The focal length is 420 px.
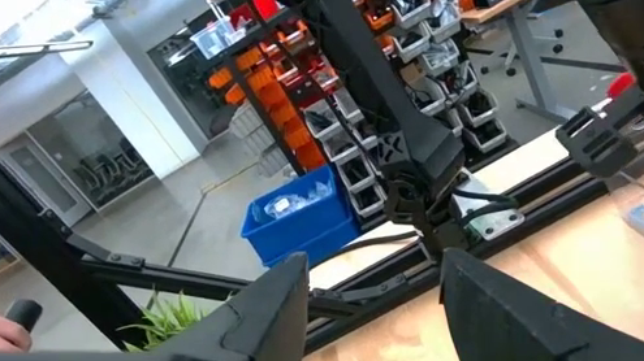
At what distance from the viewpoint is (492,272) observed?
0.288 ft

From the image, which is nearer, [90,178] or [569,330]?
[569,330]

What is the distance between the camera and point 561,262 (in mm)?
407

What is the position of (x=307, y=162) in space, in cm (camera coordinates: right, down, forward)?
(-8.4, -10.5, 255.9)

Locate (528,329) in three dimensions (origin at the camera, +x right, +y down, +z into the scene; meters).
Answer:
(0.032, 0.023, 0.064)

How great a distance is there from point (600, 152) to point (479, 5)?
1.95m

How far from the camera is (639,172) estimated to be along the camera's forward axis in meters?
0.45

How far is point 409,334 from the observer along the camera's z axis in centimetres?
43.2

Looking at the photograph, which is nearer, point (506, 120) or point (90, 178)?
point (506, 120)

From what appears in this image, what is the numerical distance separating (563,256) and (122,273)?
44.7 centimetres

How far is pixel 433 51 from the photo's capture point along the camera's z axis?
1981 mm

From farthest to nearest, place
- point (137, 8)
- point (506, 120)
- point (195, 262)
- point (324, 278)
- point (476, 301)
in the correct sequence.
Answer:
1. point (137, 8)
2. point (195, 262)
3. point (506, 120)
4. point (324, 278)
5. point (476, 301)

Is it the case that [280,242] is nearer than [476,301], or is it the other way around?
[476,301]

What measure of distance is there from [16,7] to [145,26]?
4.593 feet

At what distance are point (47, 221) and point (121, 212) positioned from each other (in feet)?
17.54

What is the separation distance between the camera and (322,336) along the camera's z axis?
0.48 meters

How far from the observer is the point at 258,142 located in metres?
2.59

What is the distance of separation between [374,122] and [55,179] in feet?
19.01

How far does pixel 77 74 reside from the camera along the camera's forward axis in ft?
16.45

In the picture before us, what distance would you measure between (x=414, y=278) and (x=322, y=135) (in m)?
1.64

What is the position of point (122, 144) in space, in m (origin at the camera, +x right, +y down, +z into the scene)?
(-2.479, -0.444, 5.302)

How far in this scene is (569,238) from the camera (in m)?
0.43

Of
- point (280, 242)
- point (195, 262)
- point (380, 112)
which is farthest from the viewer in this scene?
point (195, 262)
